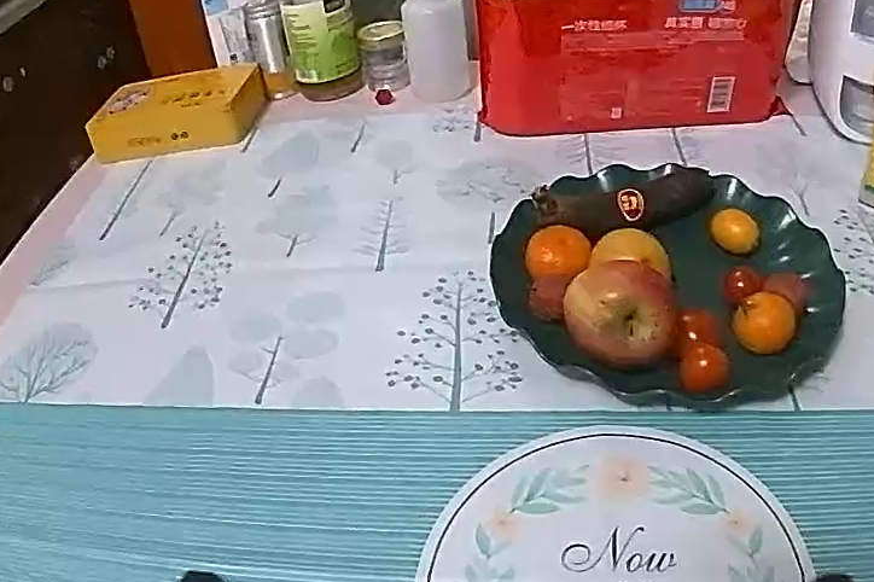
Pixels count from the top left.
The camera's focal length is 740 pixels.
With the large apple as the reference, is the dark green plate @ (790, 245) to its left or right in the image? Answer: right
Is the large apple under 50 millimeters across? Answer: no
